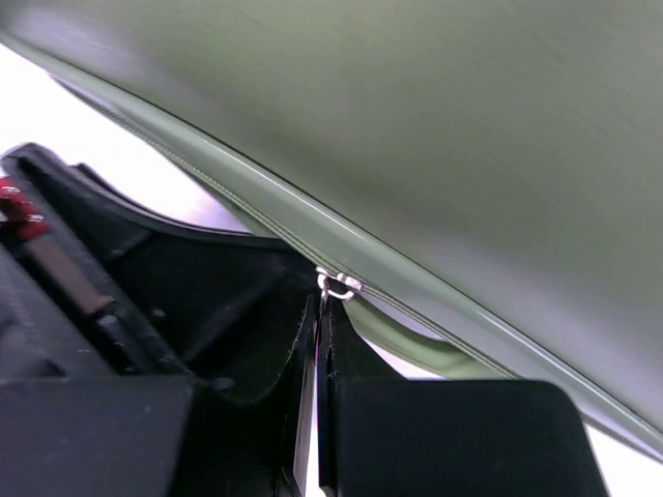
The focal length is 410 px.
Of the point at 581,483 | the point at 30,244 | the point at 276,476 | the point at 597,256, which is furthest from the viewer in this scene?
the point at 597,256

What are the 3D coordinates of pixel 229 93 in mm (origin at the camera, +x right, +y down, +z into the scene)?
(-34, -54, 137)

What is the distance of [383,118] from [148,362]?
4.03 inches

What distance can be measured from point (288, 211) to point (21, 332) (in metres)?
0.085

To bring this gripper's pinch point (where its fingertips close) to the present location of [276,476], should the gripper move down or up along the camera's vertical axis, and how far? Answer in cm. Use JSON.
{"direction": "down", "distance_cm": 2.2}

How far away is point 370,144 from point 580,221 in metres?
0.075

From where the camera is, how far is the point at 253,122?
140 mm

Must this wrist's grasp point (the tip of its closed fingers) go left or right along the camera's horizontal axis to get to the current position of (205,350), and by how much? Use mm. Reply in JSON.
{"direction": "left", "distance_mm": 32}

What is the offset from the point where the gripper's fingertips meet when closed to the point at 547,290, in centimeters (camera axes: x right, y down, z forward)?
(8.5, -0.6, 0.0)

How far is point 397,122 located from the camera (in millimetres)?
131

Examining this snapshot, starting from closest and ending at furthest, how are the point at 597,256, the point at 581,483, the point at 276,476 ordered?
the point at 581,483
the point at 276,476
the point at 597,256

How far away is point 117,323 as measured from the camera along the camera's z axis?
0.112 metres

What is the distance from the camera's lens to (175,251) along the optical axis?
130 millimetres

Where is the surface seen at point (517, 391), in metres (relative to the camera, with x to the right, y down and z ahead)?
(0.015, 0.011, 0.031)

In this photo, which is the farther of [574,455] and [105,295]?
[105,295]

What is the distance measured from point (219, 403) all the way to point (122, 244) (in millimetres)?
98

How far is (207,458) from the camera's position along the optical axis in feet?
0.147

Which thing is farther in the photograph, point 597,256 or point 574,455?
point 597,256

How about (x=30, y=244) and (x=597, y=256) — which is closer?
(x=30, y=244)

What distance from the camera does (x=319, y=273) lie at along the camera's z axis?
0.469 feet

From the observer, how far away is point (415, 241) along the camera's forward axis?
15.0 centimetres

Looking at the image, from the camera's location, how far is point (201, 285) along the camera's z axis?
0.423 feet

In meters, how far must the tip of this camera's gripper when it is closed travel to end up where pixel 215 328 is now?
0.039

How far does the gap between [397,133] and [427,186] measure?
0.069 feet

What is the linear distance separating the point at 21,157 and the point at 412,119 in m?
0.116

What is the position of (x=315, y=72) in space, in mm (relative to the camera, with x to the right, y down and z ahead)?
(-5, -58, 130)

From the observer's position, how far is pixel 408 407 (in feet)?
0.101
